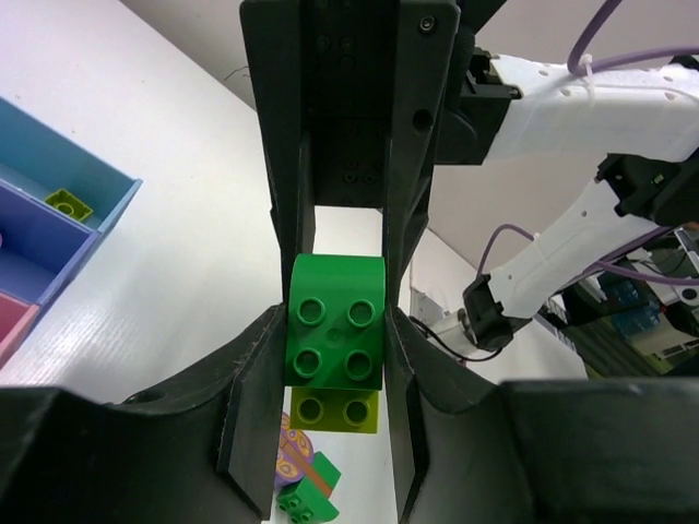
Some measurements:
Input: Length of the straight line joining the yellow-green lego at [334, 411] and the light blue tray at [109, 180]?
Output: 0.342m
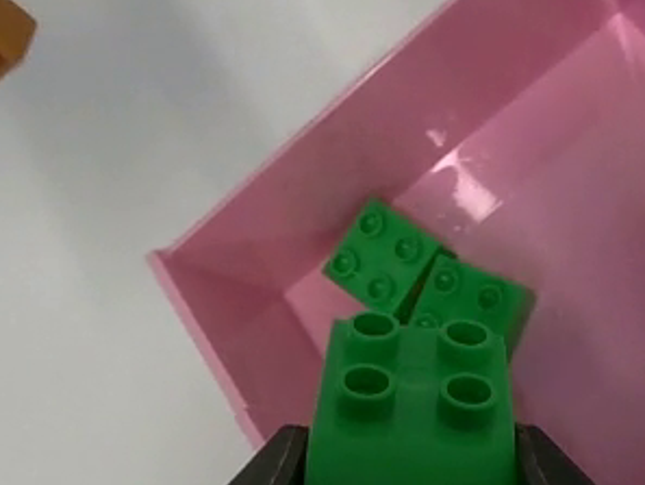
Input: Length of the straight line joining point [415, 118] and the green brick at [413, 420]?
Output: 0.159m
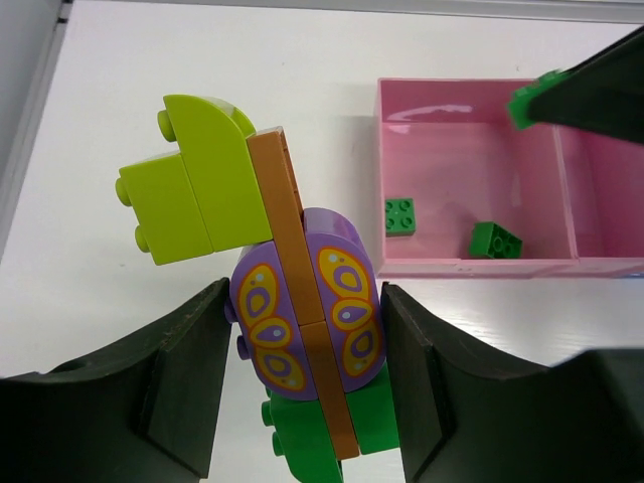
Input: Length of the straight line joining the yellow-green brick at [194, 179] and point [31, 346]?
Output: 0.355m
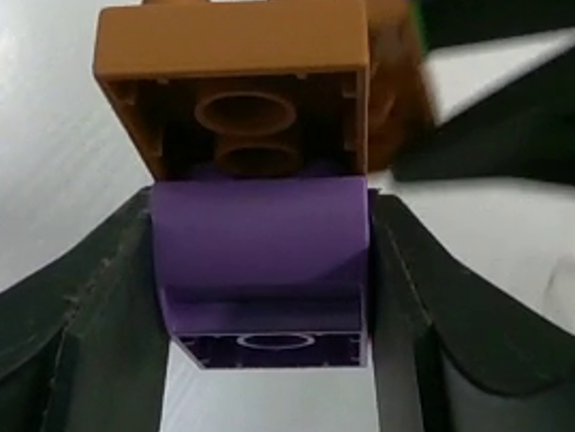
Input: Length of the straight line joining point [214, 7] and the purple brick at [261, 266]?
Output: 0.042m
